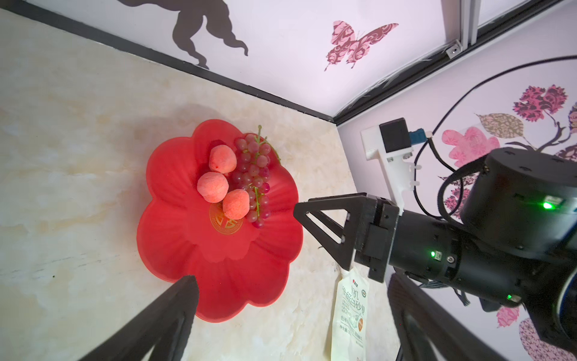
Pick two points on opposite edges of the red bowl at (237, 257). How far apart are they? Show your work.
Physical size ≈ 24.2 cm
Edge pixels: (151, 154), (286, 282)
Size in the image = √((286 − 151)² + (282 − 154)²) = 186 px
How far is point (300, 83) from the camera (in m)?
0.563
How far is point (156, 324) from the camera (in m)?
0.072
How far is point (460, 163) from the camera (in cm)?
59.9
